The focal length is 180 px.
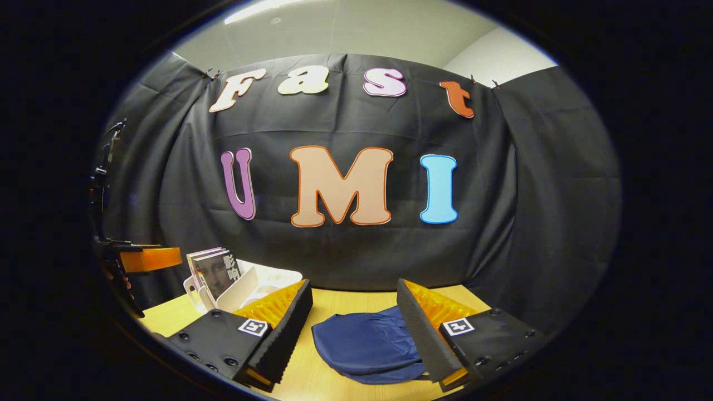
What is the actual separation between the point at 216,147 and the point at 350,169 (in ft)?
1.986

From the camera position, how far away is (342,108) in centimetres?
57.6

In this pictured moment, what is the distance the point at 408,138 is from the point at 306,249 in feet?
1.986

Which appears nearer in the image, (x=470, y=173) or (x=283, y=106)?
(x=283, y=106)

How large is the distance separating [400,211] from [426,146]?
12.40 inches

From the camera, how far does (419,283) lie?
0.645 metres

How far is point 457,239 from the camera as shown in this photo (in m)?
0.642

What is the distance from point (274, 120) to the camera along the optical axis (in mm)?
558

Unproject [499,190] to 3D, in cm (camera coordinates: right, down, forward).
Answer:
(67.0, -7.9, 63.7)

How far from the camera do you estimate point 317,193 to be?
0.586 meters

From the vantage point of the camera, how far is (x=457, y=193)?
0.639m

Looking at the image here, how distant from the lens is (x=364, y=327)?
37.4 cm

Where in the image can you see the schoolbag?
[362, 345]

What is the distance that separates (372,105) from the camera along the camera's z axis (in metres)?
0.582

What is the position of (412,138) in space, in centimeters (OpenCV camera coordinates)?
(21.1, -29.0, 61.7)

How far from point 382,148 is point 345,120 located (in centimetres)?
18.0
